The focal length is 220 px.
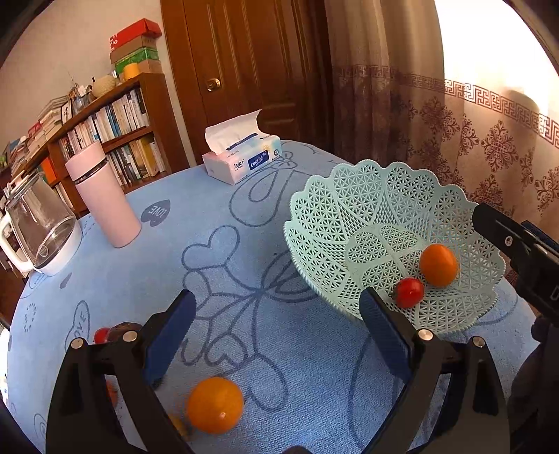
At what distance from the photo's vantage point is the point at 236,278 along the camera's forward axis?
0.691 feet

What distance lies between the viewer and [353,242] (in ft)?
0.737

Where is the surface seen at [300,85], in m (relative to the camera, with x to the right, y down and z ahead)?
(0.121, -0.759, 0.941)

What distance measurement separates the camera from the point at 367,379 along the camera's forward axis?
4.73 inches

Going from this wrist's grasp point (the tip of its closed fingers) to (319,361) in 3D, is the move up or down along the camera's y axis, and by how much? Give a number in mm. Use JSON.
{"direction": "down", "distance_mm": 65}

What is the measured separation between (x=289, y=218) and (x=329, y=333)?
151 millimetres

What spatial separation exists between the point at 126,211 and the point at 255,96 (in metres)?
0.964

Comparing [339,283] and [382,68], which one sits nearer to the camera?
[339,283]

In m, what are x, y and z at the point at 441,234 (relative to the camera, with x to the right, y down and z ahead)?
(0.189, 0.005, 0.196)

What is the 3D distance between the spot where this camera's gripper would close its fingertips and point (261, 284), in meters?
0.075

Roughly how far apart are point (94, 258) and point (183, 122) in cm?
99.4

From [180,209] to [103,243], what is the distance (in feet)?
0.537

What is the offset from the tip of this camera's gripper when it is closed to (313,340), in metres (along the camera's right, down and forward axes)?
(0.029, 0.053, 0.023)

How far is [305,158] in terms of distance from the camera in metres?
0.399

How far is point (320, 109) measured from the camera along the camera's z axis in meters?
1.027

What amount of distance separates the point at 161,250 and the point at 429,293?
1.031ft

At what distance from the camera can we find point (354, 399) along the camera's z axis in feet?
0.363

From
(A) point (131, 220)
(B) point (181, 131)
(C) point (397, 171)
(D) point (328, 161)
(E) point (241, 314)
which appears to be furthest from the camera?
(B) point (181, 131)

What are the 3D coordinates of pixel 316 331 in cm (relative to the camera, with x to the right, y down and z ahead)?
(3.1, 8.3, 15.9)

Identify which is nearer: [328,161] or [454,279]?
[454,279]

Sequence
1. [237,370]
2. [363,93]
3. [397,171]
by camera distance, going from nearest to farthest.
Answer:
[237,370]
[397,171]
[363,93]

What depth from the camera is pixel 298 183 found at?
0.330 meters

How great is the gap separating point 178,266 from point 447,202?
0.330 metres

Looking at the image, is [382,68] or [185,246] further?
[382,68]

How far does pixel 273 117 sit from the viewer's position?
103.9cm

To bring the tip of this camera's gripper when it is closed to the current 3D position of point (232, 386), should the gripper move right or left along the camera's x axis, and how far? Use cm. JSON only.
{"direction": "left", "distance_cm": 3.0}

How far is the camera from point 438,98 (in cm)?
49.1
